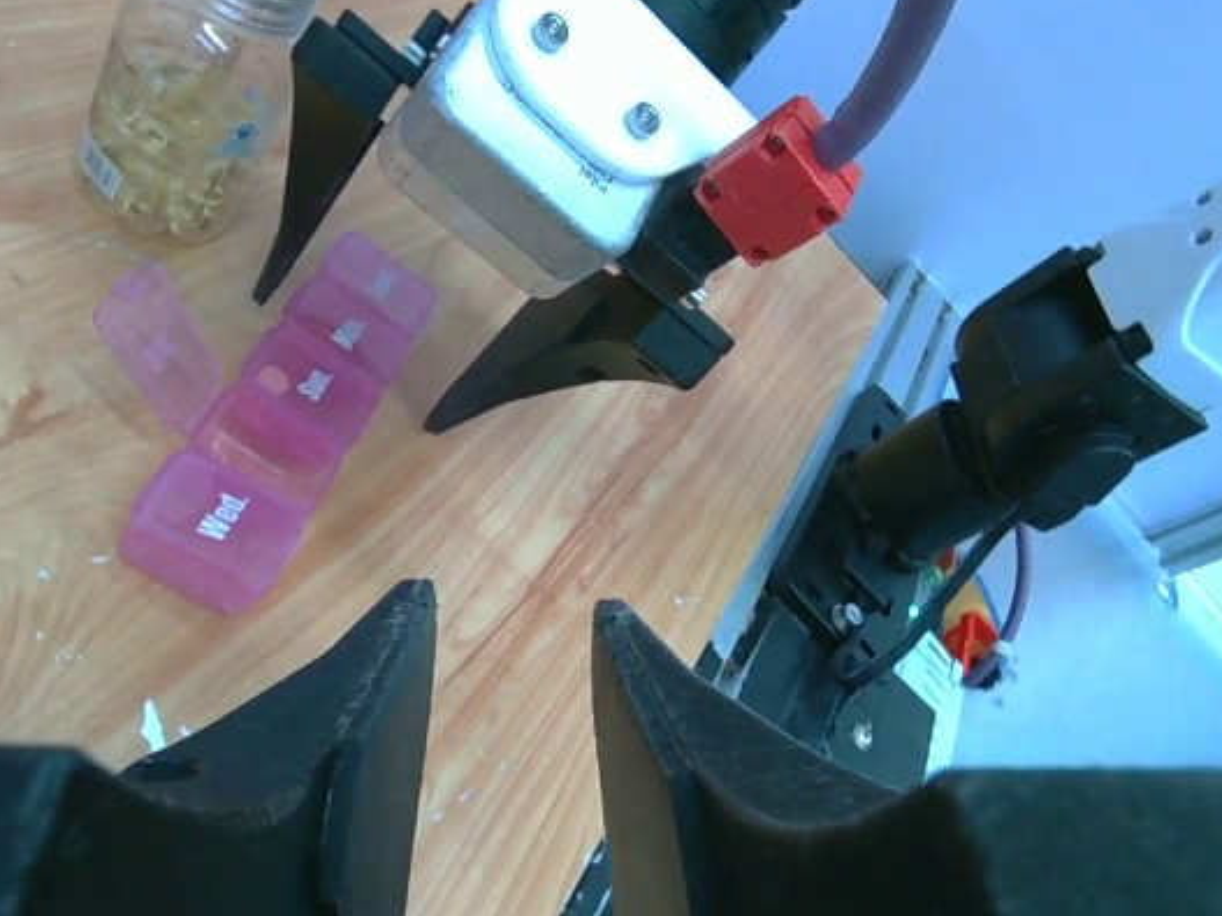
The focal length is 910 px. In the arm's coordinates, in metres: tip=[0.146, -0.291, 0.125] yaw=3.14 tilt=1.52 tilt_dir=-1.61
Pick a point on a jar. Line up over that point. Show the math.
Jar: pixel (188, 107)
Spot straight below the gripper: (265, 799)
Gap right in the picture ≈ -0.076 m
Gap up in the picture ≈ 0.162 m
Picture right, in the arm's axes = (cos(yaw), sin(yaw)) = (cos(3.14), sin(3.14)) = (-1.000, 0.002)
Picture up, in the arm's axes = (-sin(yaw), cos(yaw)) = (-0.002, -1.000)
Move = gap right × picture right + gap up × picture up = -0.076 × (-1.000, 0.002) + 0.162 × (-0.002, -1.000) = (0.076, -0.162) m
Goal = tip + move = (0.146, -0.291) + (0.076, -0.162) = (0.222, -0.453) m
Length of the move = √(0.076² + (-0.162)²) = 0.179 m
Lined up already (within 0.02 m)? 0.179 ≥ 0.02, so no
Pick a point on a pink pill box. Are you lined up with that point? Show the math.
Pink pill box: pixel (219, 520)
Spot straight below the gripper: (265, 799)
Gap right in the picture ≈ -0.034 m
Gap up in the picture ≈ 0.056 m
Picture right, in the arm's axes = (cos(yaw), sin(yaw)) = (cos(3.14), sin(3.14)) = (-1.000, 0.002)
Picture up, in the arm's axes = (-sin(yaw), cos(yaw)) = (-0.002, -1.000)
Move = gap right × picture right + gap up × picture up = -0.034 × (-1.000, 0.002) + 0.056 × (-0.002, -1.000) = (0.034, -0.056) m
Goal = tip + move = (0.146, -0.291) + (0.034, -0.056) = (0.180, -0.347) m
Length of the move = √(0.034² + (-0.056)²) = 0.066 m
Lined up (within 0.02 m)? 0.066 ≥ 0.02, so no
